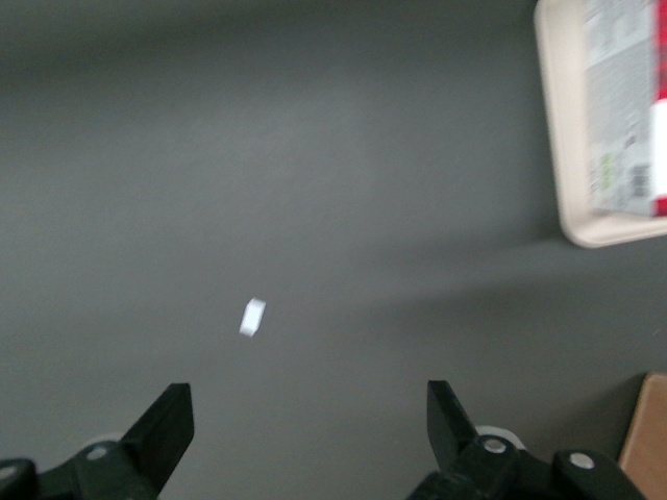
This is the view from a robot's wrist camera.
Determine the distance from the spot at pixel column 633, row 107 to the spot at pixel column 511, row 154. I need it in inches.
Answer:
4.1 inches
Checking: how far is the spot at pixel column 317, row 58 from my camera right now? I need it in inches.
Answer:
16.3 inches
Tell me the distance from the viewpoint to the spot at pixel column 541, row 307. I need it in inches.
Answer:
17.3 inches
